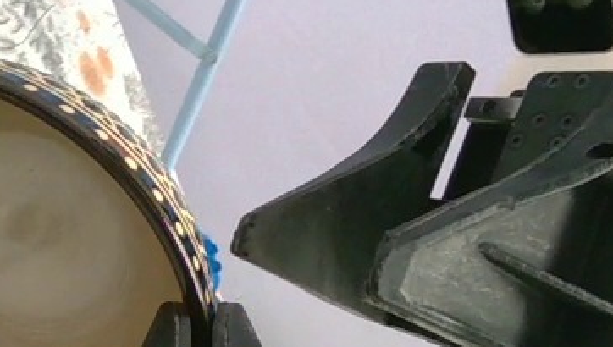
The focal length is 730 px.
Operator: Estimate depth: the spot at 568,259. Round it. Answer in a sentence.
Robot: The camera is 21 centimeters from the spot at 568,259.
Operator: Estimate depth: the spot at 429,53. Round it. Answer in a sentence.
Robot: The camera is 73 centimeters from the spot at 429,53.
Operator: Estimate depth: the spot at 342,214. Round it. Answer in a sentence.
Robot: The camera is 24 centimeters from the spot at 342,214.
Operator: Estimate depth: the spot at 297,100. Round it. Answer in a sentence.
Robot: The camera is 75 centimeters from the spot at 297,100.
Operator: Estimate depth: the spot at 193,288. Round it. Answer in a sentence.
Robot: The camera is 13 centimeters from the spot at 193,288.
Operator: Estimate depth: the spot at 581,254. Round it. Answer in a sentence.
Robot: The camera is 21 centimeters from the spot at 581,254.
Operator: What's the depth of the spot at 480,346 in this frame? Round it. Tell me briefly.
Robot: Close to 19 centimeters.
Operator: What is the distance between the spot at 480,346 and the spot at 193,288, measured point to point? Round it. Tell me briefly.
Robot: roughly 9 centimeters
